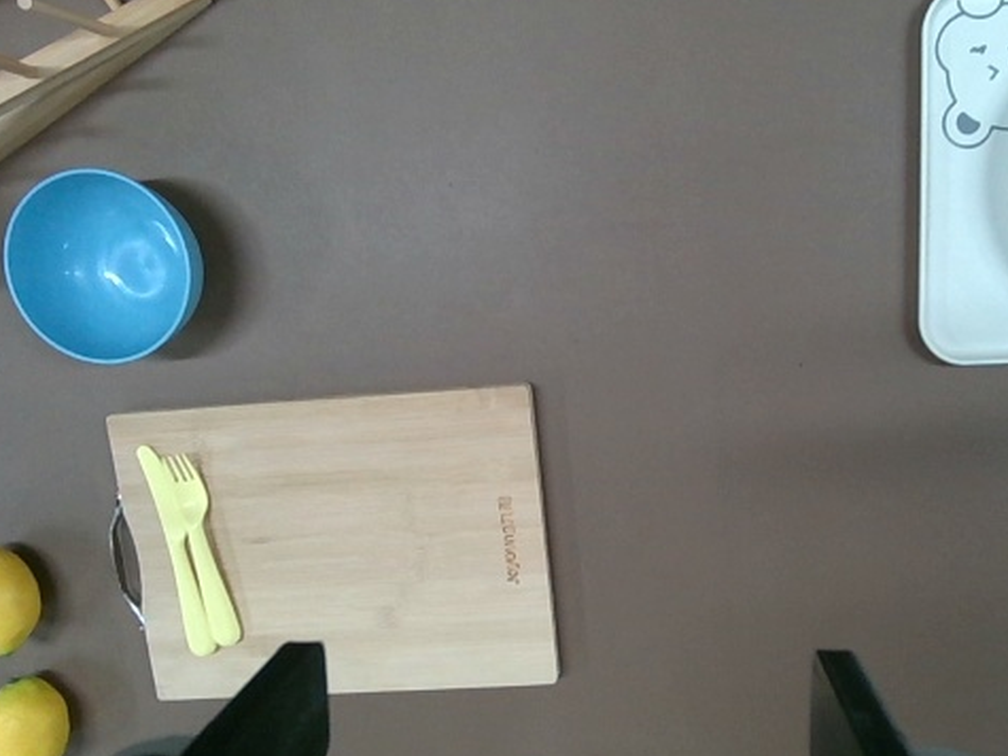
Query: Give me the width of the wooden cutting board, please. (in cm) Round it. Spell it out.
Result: Thirty-two centimetres
